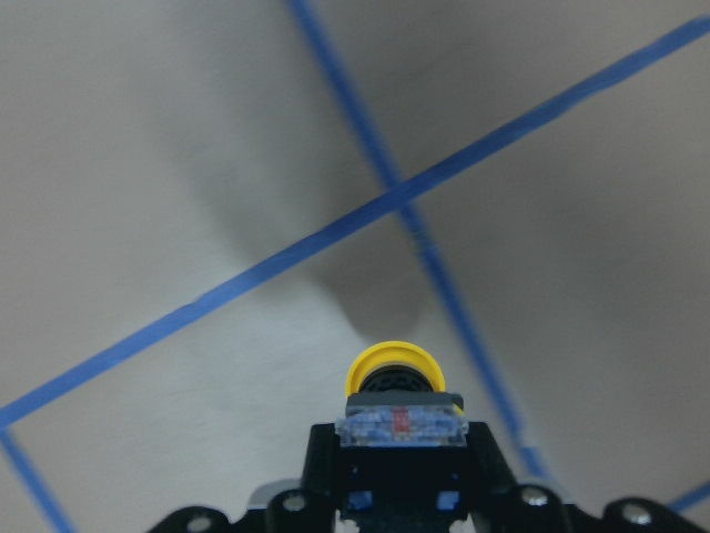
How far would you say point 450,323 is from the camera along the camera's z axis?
0.278m

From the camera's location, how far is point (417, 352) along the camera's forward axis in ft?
0.648

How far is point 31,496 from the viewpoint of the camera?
277mm

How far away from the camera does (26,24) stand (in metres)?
0.249

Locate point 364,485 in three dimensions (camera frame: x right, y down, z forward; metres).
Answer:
(0.002, 0.057, 0.134)

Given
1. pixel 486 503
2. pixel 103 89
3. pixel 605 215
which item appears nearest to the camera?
pixel 486 503

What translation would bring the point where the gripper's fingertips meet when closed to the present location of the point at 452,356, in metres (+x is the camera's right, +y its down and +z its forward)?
(0.039, -0.009, 0.121)

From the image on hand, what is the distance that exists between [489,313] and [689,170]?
0.430 feet

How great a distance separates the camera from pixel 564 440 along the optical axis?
29.1 centimetres

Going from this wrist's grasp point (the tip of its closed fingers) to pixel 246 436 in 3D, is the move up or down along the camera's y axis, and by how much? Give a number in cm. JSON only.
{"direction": "down", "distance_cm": 3.4}

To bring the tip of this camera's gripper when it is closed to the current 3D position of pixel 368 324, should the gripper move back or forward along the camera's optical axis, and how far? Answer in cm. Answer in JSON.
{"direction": "forward", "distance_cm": 11.6}

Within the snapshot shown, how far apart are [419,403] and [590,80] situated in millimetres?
205

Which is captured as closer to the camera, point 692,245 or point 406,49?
point 406,49

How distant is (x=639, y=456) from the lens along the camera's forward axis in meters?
0.294

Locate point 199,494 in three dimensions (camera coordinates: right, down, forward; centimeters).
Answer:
(-8.7, 12.4, 28.2)

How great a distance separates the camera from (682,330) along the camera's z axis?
0.939ft

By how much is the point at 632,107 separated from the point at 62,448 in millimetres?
352

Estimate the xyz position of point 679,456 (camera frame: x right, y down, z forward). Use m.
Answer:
(0.186, 0.109, 0.296)

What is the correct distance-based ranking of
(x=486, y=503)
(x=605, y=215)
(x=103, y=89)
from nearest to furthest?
1. (x=486, y=503)
2. (x=103, y=89)
3. (x=605, y=215)

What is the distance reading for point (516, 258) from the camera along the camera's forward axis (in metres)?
0.276

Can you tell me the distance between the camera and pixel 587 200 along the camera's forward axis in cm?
27.4

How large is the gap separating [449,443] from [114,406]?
208mm

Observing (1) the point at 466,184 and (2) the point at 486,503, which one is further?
(1) the point at 466,184

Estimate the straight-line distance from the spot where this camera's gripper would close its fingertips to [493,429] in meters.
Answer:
0.145

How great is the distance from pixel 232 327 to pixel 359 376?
0.099 m

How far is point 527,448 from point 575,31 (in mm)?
224
